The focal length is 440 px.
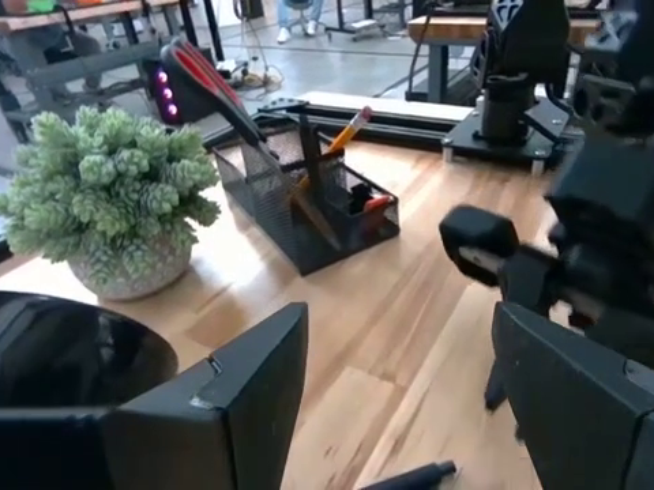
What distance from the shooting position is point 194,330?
33.9cm

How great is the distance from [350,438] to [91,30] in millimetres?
4054

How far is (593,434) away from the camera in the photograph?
0.208 ft

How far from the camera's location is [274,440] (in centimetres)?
7.9

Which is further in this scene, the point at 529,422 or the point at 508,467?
the point at 508,467

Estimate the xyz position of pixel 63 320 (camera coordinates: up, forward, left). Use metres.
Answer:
(-0.032, 0.198, 0.112)

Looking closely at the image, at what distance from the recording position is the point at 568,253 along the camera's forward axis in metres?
0.221

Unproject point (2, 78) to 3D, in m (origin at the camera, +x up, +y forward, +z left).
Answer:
(1.151, 3.254, 2.229)

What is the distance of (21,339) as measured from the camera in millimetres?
190

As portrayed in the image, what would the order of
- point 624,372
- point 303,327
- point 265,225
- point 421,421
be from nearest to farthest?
point 624,372
point 303,327
point 421,421
point 265,225

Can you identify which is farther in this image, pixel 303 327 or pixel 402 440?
pixel 402 440

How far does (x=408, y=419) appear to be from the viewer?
25.1 cm

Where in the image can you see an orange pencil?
(344, 132)

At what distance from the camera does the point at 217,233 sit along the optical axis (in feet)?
1.484

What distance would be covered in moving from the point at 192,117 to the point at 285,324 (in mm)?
3579

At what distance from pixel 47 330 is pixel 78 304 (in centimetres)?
1.5

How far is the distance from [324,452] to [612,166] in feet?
0.679

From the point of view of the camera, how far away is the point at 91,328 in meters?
0.202
